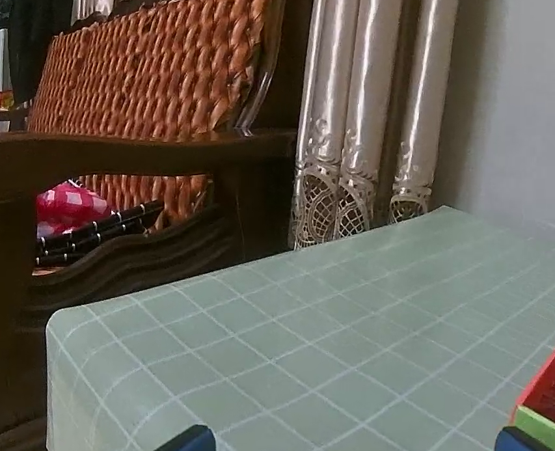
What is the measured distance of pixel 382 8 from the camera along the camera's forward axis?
0.580m

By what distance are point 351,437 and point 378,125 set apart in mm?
480

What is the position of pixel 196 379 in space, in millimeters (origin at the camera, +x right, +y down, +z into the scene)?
(-47, 84, 260)

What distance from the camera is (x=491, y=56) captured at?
61.2 centimetres

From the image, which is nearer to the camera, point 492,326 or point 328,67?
point 492,326

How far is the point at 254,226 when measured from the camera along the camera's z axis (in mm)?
772

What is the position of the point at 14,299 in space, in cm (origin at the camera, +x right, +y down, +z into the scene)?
(-33.3, 7.6, 54.1)

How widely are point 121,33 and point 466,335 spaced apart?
4.001 feet

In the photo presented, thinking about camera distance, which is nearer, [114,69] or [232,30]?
[232,30]

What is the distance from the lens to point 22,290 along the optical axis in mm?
546

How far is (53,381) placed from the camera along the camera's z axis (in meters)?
0.315

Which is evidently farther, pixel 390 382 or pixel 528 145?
pixel 528 145

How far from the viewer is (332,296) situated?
1.219 feet

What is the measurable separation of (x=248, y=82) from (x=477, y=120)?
1.169 feet

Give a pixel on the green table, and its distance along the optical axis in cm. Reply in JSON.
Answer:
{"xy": [317, 344], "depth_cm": 30.3}

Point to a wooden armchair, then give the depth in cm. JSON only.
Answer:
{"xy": [109, 149], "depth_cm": 56.1}

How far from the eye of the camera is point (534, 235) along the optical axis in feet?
1.955

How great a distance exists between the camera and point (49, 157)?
51.4 centimetres

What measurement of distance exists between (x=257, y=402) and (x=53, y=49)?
6.327ft
